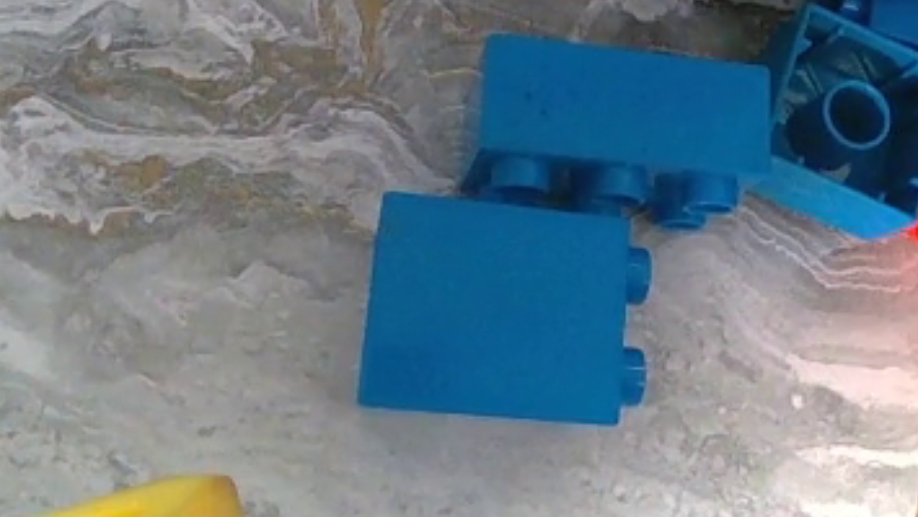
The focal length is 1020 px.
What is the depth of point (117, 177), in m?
0.175
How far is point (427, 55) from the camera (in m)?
0.192
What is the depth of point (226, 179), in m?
0.179
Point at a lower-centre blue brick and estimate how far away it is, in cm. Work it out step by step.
Position in the image: (500, 301)
Edge pixels: (371, 298), (625, 326)
Span in the image = sqrt((625 - 371)**2 + (326 - 298)**2) = 256 px
Physical span ~ 3.8 cm
Distance from the camera = focal length * physical span / span in the image = 1020 * 3.8 / 256 = 15.1 cm
